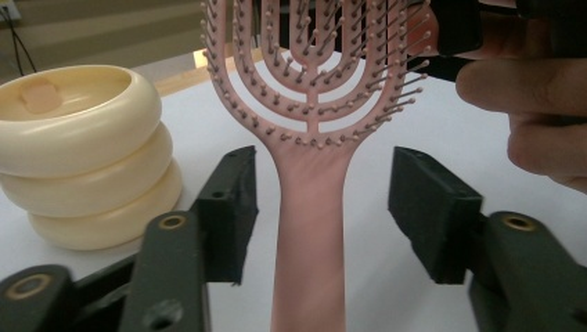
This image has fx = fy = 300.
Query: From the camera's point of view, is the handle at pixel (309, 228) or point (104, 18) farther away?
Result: point (104, 18)
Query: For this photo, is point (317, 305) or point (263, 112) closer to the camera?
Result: point (317, 305)
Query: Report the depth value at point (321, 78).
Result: approx. 108mm
